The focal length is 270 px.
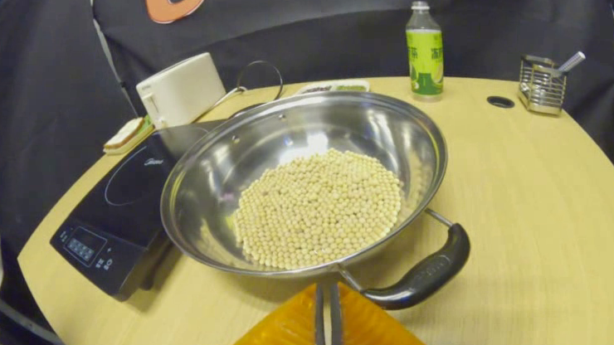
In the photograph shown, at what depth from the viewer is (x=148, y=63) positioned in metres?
0.807

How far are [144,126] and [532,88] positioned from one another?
887 mm

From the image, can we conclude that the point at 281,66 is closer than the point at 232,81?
Yes

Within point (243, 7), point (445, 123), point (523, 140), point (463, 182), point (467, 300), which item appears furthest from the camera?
point (243, 7)

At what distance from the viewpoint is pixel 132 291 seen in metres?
0.191

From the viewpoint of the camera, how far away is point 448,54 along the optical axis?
1.909 ft

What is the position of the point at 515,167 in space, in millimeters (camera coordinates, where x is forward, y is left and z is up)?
(252, -253, 11)

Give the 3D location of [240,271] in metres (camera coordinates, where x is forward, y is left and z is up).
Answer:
(0.146, 0.041, -0.067)

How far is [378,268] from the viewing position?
200 millimetres

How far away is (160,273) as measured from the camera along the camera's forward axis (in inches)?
9.58

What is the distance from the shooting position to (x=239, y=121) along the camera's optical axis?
33.4 centimetres

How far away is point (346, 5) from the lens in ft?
1.908

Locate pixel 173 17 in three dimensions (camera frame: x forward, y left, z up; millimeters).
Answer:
(672, 460, 600)

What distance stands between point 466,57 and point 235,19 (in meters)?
0.686

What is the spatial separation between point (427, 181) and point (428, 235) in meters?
0.057

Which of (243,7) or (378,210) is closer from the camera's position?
(378,210)

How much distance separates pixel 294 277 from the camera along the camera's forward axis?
0.498 ft

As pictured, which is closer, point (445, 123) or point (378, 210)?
point (378, 210)

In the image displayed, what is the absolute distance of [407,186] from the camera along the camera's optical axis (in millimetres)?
244

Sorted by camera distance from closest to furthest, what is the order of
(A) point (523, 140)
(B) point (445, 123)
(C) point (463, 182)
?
(C) point (463, 182) → (A) point (523, 140) → (B) point (445, 123)

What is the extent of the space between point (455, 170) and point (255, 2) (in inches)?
29.61

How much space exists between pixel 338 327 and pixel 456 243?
3.65 inches

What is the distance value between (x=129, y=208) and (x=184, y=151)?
0.129 m
